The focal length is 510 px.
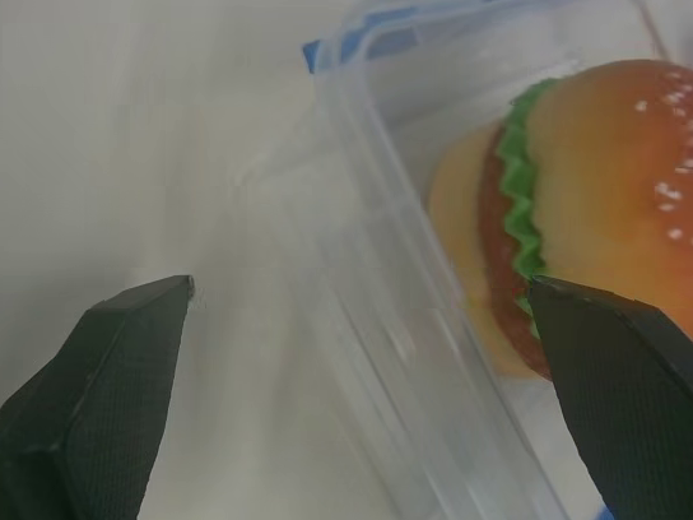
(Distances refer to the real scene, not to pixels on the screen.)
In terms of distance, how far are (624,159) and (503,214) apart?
0.102ft

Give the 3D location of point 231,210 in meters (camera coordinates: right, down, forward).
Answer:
(-0.029, -0.012, 0.126)

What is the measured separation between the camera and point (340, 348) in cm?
14.0

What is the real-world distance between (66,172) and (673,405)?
0.386 ft

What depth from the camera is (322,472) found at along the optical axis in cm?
13.6

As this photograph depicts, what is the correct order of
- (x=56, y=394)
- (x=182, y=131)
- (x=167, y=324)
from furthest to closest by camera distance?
(x=182, y=131) > (x=167, y=324) > (x=56, y=394)

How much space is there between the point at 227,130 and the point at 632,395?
10.4 centimetres

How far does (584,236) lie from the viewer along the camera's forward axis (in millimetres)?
123

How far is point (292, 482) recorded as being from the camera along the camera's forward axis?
0.13 meters

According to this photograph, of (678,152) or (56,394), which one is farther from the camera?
(678,152)

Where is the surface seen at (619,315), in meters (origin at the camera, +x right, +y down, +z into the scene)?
(0.041, 0.008, 0.077)

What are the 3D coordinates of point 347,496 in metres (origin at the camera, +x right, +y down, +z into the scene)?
(0.000, 0.065, 0.138)

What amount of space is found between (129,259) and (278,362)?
0.05 metres

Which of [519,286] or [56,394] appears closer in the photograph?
[56,394]

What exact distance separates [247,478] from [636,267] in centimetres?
10.6

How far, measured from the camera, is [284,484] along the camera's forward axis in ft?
0.43

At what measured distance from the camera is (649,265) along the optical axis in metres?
0.12

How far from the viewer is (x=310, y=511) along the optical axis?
5.24 inches

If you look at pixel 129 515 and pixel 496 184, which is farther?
pixel 496 184

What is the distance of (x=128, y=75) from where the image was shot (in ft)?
0.38

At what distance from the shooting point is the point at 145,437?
7.8cm

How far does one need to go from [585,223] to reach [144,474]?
0.11 metres

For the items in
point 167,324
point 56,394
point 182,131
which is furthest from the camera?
point 182,131
